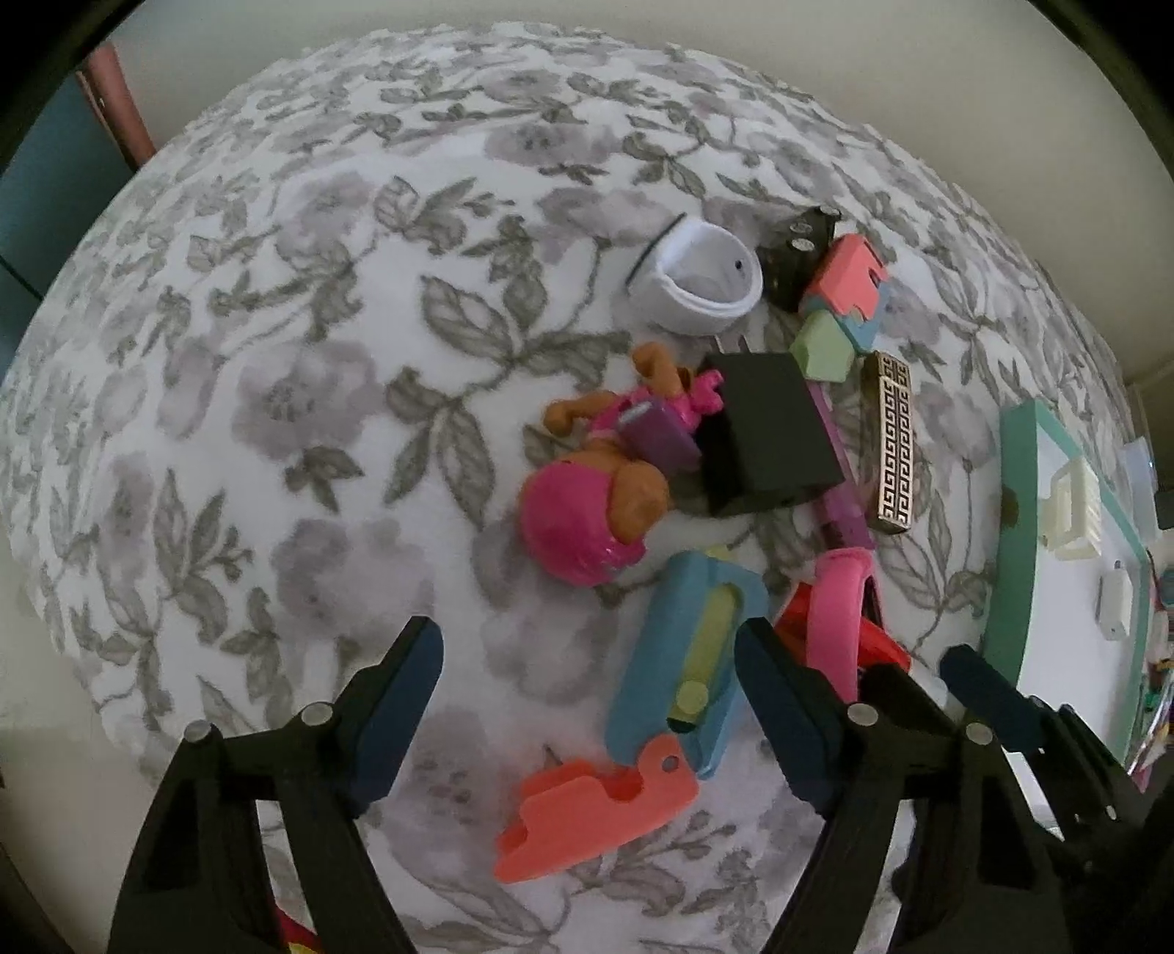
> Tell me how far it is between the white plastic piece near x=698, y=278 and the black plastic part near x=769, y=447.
Roughly 0.098 m.
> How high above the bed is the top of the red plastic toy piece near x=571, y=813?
Roughly 0.022 m.
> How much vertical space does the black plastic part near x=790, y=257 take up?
Roughly 0.032 m.
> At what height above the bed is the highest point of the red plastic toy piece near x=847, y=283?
Roughly 0.026 m.
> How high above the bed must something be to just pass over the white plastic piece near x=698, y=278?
Roughly 0.028 m.
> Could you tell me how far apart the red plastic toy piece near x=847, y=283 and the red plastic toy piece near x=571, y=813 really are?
Roughly 0.230 m.
